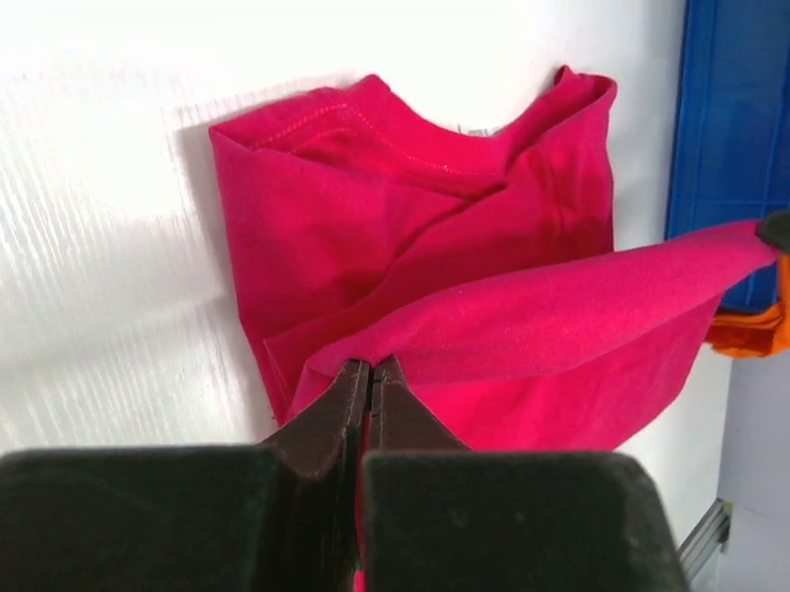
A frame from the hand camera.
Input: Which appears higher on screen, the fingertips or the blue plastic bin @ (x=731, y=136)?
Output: the blue plastic bin @ (x=731, y=136)
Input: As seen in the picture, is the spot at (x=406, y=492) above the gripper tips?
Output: no
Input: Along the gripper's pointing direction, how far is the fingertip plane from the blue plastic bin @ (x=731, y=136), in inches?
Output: approx. 9.6 inches
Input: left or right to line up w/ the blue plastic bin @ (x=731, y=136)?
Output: right
